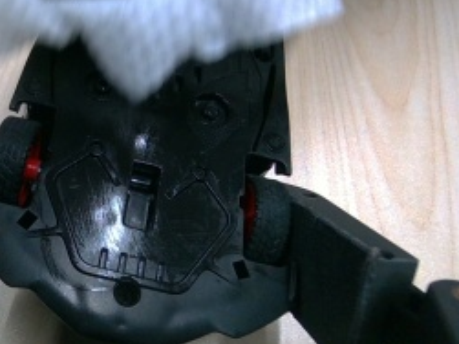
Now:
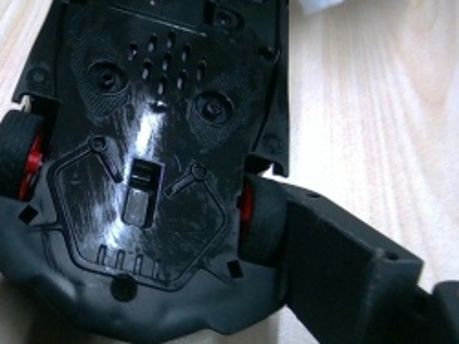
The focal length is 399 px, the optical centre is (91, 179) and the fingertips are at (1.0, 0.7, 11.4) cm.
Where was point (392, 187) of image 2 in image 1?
[353, 198]
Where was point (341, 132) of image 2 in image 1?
[304, 143]
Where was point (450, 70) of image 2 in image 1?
[412, 71]
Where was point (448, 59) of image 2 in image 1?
[410, 60]
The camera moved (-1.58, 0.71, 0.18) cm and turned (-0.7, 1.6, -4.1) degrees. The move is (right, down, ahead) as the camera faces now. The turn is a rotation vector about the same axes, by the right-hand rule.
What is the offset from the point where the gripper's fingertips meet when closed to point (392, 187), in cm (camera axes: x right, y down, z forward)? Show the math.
Match in image 1: (353, 198)
Lens distortion: small
With the camera's turn undone = (353, 198) rotated by (0.7, -1.6, 4.1) degrees = (335, 211)
Shift in x = 335 - 392 = -57 px
Pixels from centre = 335 - 91 = 244 px
Depth = (focal length * move right - pixels from centre * move ahead) / shift = (399 * (-1.58) - 244 * 0.18) / (-57) = (-630.42 - 43.92) / (-57) = -674.34 / (-57) = 11.8 cm
Right of the camera = (x - centre x) * depth / focal length = (392 - 91) * 11.8 / 399 = 8.9 cm
Down from the camera = (y - centre y) * depth / focal length = (187 - 179) * 11.8 / 399 = 0.2 cm
Offset = (right, down, depth) - fingertips = (8.9, 0.2, 11.8) - (1.0, 0.7, 11.4) = (7.9, -0.5, 0.4) cm
Would the fingertips close on that exact spot? no
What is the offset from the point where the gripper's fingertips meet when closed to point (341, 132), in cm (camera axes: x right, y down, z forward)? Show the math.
Match in image 1: (304, 143)
Lens distortion: small
With the camera's turn undone = (304, 143) rotated by (0.7, -1.6, 4.1) degrees = (292, 153)
Shift in x = 292 - 341 = -49 px
Pixels from centre = 292 - 91 = 201 px
Depth = (focal length * move right - pixels from centre * move ahead) / shift = (399 * (-1.58) - 201 * 0.18) / (-49) = (-630.42 - 36.18) / (-49) = -666.6 / (-49) = 13.6 cm
Right of the camera = (x - centre x) * depth / focal length = (341 - 91) * 13.6 / 399 = 8.5 cm
Down from the camera = (y - centre y) * depth / focal length = (132 - 179) * 13.6 / 399 = -1.6 cm
Offset = (right, down, depth) - fingertips = (8.5, -1.6, 13.6) - (1.0, 0.7, 11.4) = (7.5, -2.3, 2.2) cm
Would the fingertips close on that exact spot? no
